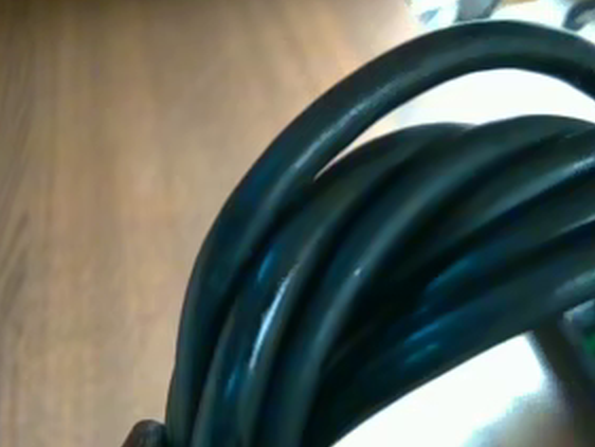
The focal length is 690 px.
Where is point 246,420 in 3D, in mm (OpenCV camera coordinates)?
(-5, 19, 65)

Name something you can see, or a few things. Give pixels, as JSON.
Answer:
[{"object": "cables", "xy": [469, 240]}]

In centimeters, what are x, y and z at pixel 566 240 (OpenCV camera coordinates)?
(2.5, 0.2, 6.7)

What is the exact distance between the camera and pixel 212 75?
0.608m

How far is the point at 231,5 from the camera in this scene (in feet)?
2.296

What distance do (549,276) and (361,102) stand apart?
0.083ft

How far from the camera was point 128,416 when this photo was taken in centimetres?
37.4

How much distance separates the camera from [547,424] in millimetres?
395

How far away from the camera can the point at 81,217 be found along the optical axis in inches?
18.76

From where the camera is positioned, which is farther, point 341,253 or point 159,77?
point 159,77

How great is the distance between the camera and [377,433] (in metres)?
0.382

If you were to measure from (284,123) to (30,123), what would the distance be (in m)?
0.208

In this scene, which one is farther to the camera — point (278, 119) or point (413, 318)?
point (278, 119)

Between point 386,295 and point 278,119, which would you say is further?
point 278,119

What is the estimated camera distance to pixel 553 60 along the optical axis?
0.081 m

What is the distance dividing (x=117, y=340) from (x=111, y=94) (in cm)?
25.6

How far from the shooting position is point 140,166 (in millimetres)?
517

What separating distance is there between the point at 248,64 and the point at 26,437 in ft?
1.267
